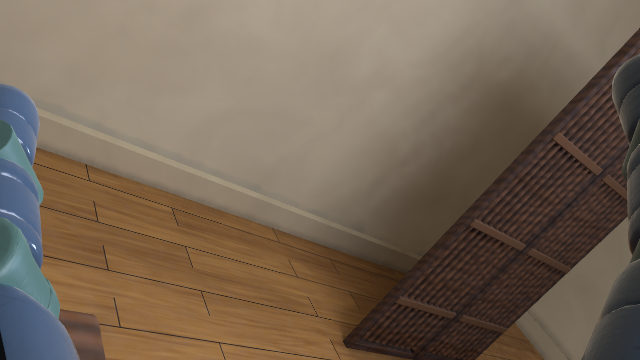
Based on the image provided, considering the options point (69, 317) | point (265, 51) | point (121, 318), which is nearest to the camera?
point (69, 317)

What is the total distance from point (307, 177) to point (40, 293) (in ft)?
9.680

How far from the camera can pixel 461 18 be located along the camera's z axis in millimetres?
2781

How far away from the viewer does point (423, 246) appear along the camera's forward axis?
12.560 feet

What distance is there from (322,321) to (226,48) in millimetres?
1229

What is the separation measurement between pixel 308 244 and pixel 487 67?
1.312 meters

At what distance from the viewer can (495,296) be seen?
281.1 cm

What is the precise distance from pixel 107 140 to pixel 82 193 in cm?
25.6

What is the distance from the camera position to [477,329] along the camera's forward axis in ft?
9.615

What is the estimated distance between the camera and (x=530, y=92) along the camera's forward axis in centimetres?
331.4

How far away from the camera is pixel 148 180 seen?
8.209 feet

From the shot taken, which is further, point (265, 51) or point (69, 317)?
point (265, 51)

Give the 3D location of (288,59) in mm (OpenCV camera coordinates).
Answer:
(-135, -518, 2533)

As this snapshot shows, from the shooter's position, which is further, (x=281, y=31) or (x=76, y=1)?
(x=281, y=31)

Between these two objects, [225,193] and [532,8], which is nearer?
[225,193]

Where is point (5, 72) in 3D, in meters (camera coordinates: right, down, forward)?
(-1.114, -0.381, 2.089)

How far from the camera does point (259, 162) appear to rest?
9.264ft

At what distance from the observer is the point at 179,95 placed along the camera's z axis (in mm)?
2427

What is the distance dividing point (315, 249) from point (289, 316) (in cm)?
73.5

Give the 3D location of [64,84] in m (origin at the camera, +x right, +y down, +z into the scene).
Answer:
(-0.954, -0.357, 2.202)

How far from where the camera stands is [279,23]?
7.903 ft

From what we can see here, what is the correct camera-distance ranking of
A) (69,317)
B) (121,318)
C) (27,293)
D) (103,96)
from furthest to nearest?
(103,96), (121,318), (69,317), (27,293)

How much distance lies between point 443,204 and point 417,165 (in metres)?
0.454
